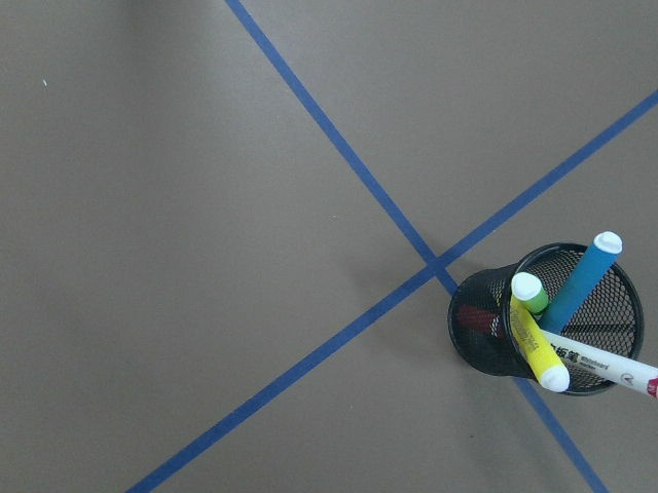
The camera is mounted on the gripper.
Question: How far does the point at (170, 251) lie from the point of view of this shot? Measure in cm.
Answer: 35.6 centimetres.

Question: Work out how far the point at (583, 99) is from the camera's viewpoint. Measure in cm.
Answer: 41.9 centimetres.

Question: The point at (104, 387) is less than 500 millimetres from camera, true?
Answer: Yes.

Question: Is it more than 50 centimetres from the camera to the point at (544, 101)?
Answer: No.

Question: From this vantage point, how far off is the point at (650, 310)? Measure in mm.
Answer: 392 millimetres.

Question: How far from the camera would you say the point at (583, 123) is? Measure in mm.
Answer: 415 millimetres.

